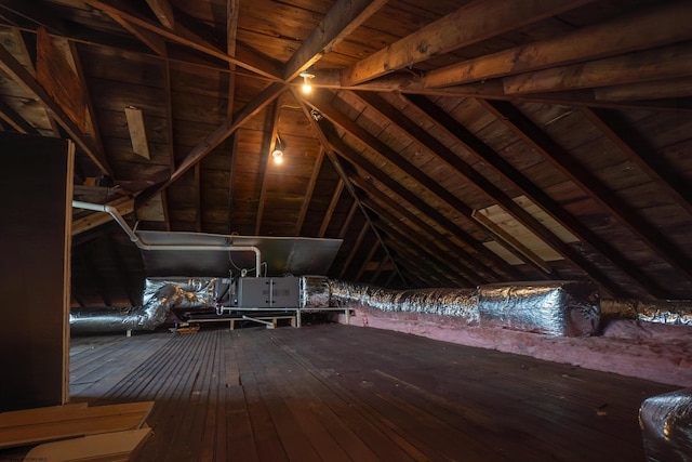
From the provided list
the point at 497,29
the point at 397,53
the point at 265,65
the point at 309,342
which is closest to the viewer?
the point at 497,29

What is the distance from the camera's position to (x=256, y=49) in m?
2.60

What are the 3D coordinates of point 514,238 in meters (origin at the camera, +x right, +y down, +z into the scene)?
(1.92, 0.09, 3.87)

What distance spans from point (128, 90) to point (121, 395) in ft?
8.35

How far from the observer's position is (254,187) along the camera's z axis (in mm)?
4570

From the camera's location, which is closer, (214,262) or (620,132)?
(620,132)

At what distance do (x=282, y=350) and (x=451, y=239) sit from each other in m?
2.68

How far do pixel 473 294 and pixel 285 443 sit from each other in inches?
110

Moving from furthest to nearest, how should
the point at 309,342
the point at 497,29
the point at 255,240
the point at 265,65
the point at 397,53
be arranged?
the point at 255,240, the point at 309,342, the point at 265,65, the point at 397,53, the point at 497,29

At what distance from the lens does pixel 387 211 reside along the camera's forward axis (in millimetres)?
4980

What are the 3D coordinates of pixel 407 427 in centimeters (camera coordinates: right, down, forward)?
(24, 79, 136)

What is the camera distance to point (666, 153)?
225cm

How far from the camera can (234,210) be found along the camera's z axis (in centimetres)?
491

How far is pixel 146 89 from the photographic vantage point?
9.94 ft

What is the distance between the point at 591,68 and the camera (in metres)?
1.84

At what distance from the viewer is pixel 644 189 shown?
255cm

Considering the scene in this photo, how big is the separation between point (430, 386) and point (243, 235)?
410 centimetres

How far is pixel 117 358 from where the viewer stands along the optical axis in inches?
118

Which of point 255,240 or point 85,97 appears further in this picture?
point 255,240

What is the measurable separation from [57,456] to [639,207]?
377 cm

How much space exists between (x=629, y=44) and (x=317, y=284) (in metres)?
4.67

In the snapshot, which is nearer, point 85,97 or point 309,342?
point 85,97

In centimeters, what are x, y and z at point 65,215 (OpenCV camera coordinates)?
(-131, -7, 158)
